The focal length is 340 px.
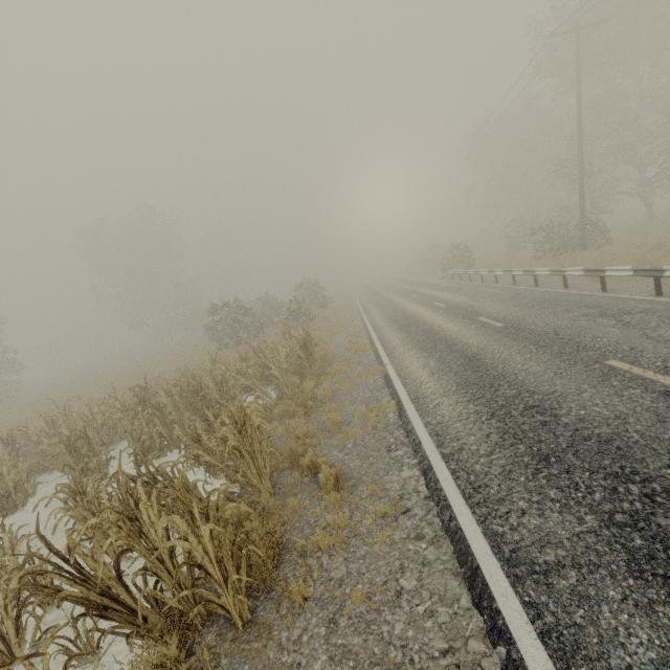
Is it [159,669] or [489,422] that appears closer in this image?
[159,669]

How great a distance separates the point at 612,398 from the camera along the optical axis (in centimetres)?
496

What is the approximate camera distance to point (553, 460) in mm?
4156

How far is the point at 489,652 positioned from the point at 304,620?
172 cm

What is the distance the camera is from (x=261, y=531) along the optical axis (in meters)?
4.14

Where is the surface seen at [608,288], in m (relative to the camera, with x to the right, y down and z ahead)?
(9.65, -1.64, 11.81)

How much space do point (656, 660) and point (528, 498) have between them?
5.16 feet

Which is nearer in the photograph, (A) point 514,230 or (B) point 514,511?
(B) point 514,511

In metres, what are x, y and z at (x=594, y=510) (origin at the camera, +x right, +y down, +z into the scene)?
(2.58, 1.75, 3.34)

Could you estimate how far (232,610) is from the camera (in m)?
3.40

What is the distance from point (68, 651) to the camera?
3805 millimetres

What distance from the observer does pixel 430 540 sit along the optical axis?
12.5 feet

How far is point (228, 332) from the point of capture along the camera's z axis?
23812mm

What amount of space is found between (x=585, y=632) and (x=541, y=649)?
344 mm

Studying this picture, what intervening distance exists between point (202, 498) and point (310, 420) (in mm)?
2853

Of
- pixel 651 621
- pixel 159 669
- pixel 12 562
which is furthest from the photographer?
pixel 12 562

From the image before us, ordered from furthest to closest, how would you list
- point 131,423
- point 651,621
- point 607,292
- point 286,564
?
point 607,292, point 131,423, point 286,564, point 651,621

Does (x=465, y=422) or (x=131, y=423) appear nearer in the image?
(x=465, y=422)

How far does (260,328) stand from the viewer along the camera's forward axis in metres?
23.7

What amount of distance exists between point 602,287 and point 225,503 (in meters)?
13.1

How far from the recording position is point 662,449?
12.4 ft

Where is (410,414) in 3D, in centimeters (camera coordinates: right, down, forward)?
(149, 155, 659)
